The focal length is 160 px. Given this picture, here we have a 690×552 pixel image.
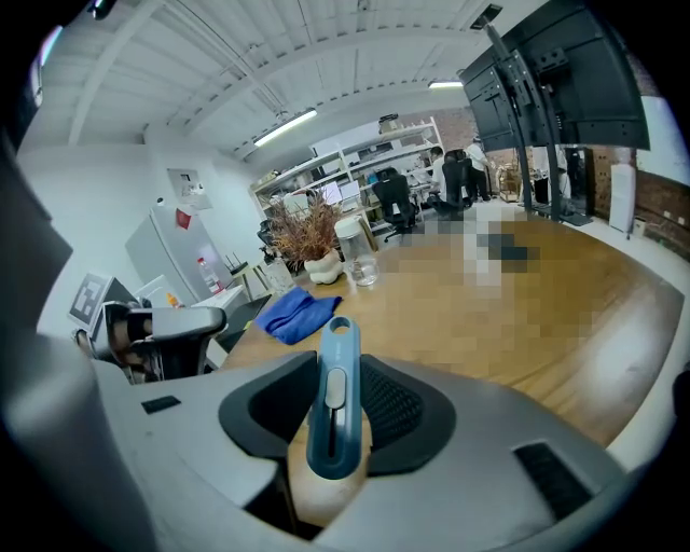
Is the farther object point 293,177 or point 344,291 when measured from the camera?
point 293,177

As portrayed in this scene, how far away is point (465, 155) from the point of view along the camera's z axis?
1532mm

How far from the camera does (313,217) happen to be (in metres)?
0.369

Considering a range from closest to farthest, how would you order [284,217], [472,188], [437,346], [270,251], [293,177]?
1. [437,346]
2. [284,217]
3. [270,251]
4. [472,188]
5. [293,177]

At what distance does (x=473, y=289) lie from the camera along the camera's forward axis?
0.241 metres

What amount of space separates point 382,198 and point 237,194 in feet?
7.925

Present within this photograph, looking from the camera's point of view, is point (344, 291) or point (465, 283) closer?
point (465, 283)

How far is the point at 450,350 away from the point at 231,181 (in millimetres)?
3389

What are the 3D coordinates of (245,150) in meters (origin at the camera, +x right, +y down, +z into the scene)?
(-2.017, -2.550, 2.544)

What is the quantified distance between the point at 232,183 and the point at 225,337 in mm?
2649

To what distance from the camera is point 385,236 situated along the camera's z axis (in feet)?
9.149

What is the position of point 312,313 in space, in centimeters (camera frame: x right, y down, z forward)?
(-6.6, 8.0, 32.9)

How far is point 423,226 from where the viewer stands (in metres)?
2.531

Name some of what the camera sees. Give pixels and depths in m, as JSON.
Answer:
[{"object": "utility knife", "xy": [333, 361], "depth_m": 0.108}]

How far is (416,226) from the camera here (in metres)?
2.593

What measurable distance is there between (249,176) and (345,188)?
7.293 ft

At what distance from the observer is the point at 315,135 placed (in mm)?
2758

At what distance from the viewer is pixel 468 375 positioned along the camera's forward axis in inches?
5.46
